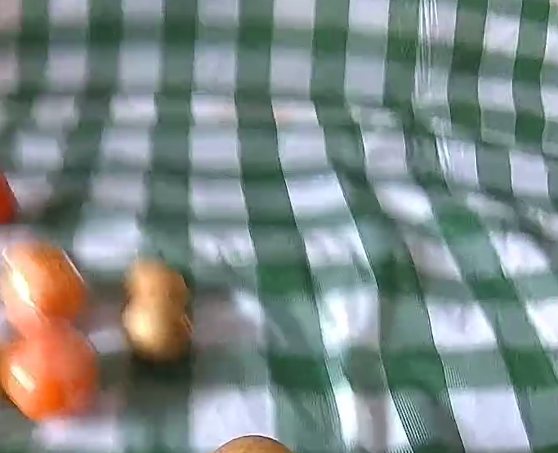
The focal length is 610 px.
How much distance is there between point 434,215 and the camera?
1.187 ft

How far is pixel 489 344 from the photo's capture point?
270 millimetres

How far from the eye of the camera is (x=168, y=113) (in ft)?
1.45

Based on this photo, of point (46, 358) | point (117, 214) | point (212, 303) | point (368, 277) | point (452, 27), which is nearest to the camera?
point (46, 358)

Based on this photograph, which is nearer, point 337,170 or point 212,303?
point 212,303

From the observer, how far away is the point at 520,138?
0.48 meters

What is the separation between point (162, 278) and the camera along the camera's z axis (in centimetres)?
26.0

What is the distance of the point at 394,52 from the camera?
481 mm

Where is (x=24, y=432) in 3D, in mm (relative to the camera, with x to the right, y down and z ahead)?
(-93, 72, 200)

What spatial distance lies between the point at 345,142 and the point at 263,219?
0.12 m

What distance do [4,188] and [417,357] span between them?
0.23m

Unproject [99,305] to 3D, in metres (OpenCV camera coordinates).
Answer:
(-0.080, 0.034, 0.263)

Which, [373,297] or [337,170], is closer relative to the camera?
[373,297]

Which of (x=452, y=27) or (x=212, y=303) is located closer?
(x=212, y=303)

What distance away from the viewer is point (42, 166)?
369mm

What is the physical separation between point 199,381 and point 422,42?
14.14 inches

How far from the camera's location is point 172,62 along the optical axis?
1.546 ft

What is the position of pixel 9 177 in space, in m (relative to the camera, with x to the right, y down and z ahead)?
(-0.167, -0.036, 0.357)

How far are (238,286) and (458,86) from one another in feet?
1.01

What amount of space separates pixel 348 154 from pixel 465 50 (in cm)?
16.5

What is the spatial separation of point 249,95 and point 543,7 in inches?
10.53

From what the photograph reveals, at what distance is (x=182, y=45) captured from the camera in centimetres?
46.9

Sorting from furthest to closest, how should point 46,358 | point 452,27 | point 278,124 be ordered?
1. point 452,27
2. point 278,124
3. point 46,358
